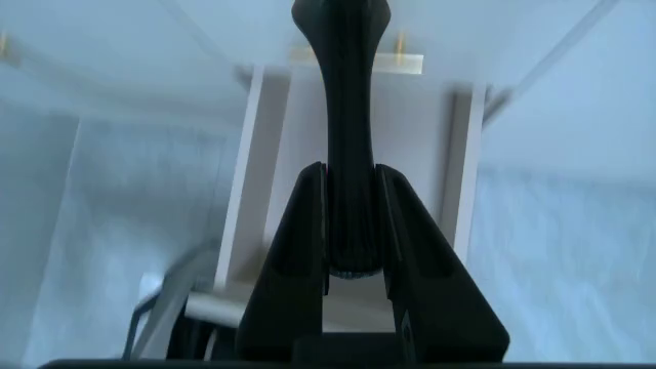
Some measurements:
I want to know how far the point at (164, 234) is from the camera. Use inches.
43.0 in
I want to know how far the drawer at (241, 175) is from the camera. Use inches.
20.0 in
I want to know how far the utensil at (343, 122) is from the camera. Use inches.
4.9 in
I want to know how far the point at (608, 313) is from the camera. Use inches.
32.5 in
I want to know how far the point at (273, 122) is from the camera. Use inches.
23.0 in
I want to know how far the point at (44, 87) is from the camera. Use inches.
29.2 in
